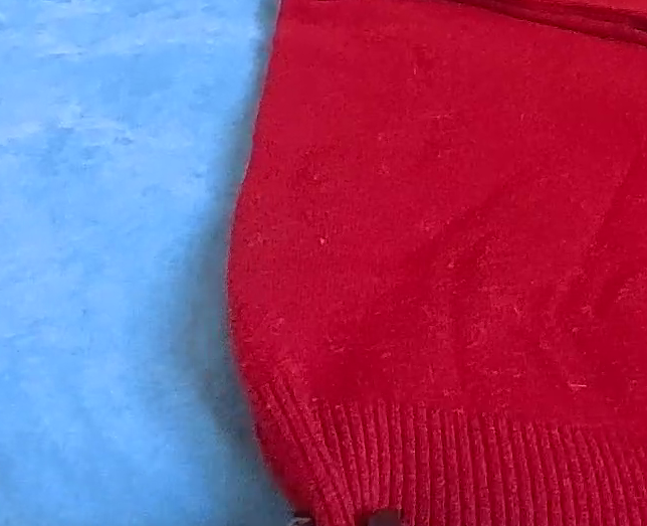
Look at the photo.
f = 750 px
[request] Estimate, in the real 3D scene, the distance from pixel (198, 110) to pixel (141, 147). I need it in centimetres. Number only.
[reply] 3.2
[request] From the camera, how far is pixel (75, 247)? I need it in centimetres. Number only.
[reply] 21.8
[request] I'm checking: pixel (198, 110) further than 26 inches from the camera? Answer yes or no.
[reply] No.
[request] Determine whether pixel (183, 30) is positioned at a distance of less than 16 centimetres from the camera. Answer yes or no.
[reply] No.
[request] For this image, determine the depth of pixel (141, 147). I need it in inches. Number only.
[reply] 10.2
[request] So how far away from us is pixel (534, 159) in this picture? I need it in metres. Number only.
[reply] 0.280
